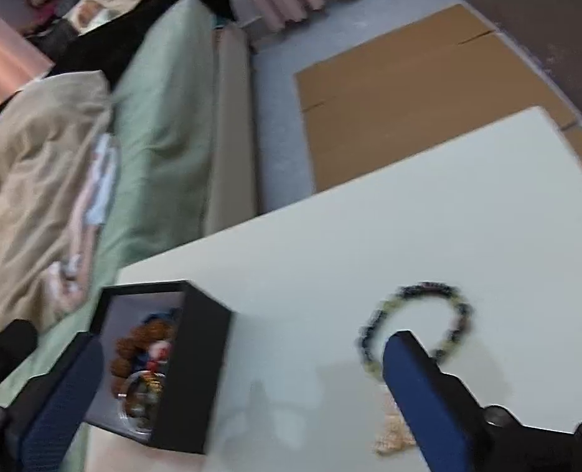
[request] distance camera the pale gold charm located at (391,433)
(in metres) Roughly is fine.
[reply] 0.19
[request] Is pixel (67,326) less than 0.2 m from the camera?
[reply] no
